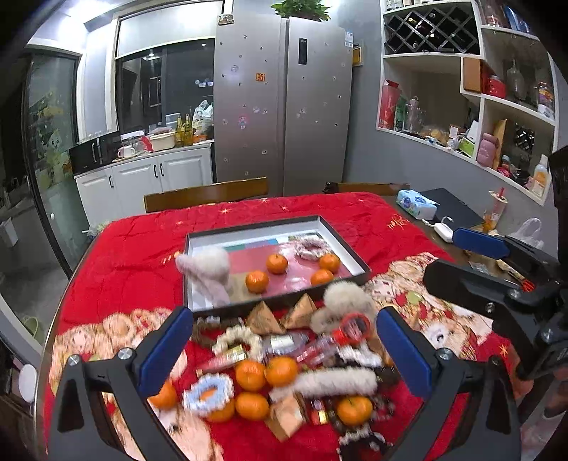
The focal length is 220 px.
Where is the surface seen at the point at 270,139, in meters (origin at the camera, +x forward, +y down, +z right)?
(1.233, -0.646, -0.090)

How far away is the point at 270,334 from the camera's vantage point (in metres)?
0.284

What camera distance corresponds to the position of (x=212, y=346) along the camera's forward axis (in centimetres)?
26.2

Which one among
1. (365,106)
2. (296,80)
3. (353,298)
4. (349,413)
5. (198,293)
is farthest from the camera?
(365,106)

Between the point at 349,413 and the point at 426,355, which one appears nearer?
the point at 426,355

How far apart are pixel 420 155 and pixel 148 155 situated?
1.850 metres

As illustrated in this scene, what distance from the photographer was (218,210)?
1.972ft

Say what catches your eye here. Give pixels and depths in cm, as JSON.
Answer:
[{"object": "refrigerator", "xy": [284, 106], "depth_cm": 113.4}, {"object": "tray", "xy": [350, 250], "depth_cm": 41.8}, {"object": "fluffy white toy", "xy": [209, 273], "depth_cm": 30.3}, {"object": "red cloth", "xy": [135, 255], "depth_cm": 41.3}, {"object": "orange sticker", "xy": [260, 77], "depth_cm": 98.8}, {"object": "pink scrunchie", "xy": [312, 247], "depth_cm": 45.5}]

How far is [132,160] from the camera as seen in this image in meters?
1.331

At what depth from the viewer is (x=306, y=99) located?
1.132 metres

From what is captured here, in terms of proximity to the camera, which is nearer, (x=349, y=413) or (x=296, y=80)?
(x=349, y=413)

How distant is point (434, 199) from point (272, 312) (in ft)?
2.565

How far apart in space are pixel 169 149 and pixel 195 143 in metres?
0.222

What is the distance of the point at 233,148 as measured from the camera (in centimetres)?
120.5

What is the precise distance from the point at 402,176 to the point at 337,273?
946 mm

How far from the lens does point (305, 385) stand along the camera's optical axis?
0.200 metres

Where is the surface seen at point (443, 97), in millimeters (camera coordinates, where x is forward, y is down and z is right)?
(695, -756, 817)

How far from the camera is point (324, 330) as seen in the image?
287 mm
